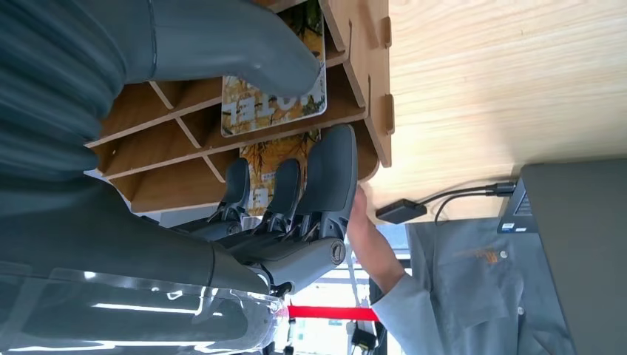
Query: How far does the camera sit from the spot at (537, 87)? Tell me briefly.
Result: Roughly 28.5 cm from the viewpoint.
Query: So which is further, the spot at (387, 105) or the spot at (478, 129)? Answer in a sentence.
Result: I'd go with the spot at (478, 129).
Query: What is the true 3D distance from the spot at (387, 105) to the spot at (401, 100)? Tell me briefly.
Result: Looks like 16.2 cm.
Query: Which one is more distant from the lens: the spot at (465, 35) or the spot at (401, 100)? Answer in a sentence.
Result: The spot at (401, 100) is more distant.
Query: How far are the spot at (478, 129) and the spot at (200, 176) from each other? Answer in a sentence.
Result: That's roughly 29.1 cm.
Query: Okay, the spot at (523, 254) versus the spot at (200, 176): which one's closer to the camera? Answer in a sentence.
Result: That's the spot at (200, 176).
